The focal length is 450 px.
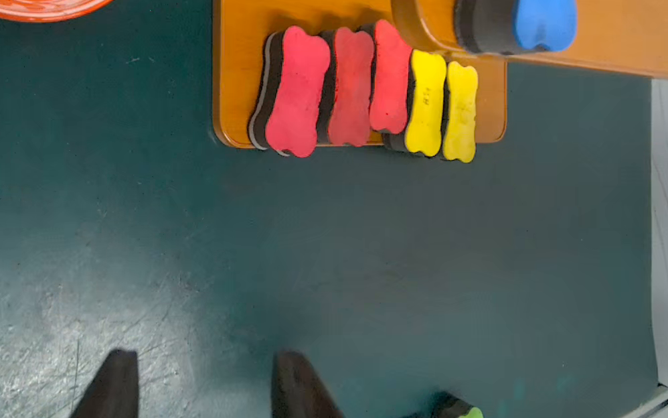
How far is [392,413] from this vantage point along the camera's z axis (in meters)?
0.404

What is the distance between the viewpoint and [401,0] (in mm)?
157

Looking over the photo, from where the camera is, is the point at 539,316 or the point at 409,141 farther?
the point at 539,316

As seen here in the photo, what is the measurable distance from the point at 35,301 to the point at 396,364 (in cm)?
27.9

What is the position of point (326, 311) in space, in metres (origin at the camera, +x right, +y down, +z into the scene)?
(-0.009, 0.066, 0.344)

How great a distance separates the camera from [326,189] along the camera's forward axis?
0.331 metres

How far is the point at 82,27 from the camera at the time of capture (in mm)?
200

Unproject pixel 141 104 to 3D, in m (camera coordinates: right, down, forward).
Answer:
(-0.105, -0.053, 0.228)

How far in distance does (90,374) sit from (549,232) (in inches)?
18.14

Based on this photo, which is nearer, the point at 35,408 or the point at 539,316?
the point at 35,408

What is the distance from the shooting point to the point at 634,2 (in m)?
0.260

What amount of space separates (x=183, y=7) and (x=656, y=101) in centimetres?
67.2

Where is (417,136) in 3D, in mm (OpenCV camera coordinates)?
(55, -49, 340)

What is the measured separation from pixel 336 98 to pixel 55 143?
0.168 metres

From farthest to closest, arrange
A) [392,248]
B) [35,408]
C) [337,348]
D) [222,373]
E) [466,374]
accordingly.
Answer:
[466,374], [392,248], [337,348], [222,373], [35,408]

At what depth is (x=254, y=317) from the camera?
301mm

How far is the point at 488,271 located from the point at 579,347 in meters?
0.190

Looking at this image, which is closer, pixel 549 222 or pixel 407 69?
pixel 407 69

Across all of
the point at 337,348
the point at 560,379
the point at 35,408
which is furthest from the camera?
the point at 560,379

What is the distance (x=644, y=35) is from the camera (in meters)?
0.270

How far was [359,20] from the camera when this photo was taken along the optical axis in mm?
321

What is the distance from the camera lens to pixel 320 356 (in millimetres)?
344

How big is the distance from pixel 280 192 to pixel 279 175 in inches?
0.41
